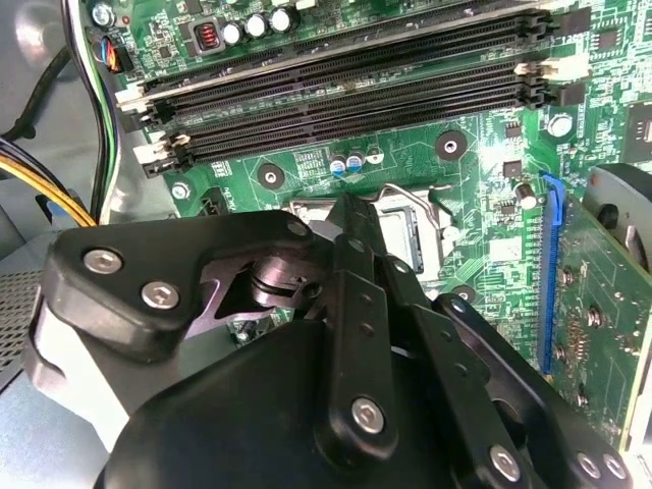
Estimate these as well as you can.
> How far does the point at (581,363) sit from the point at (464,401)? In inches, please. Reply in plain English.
Measured in 3D, the distance from the point at (464,401) to the point at (581,363) is 4in.
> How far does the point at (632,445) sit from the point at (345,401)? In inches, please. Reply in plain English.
Measured in 3D, the distance from the point at (345,401) to the point at (632,445) is 5in.
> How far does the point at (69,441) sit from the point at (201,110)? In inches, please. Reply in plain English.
Measured in 3D, the distance from the point at (201,110) to the point at (69,441) is 5in.
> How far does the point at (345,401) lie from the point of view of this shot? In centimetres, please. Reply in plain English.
The camera is separated from the point at (345,401) by 7cm.
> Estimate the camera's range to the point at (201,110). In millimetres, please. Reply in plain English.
Seen from the camera, the point at (201,110) lies at a depth of 159mm.
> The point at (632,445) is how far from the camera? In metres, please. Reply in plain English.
The estimated depth of the point at (632,445) from the camera is 0.13m.
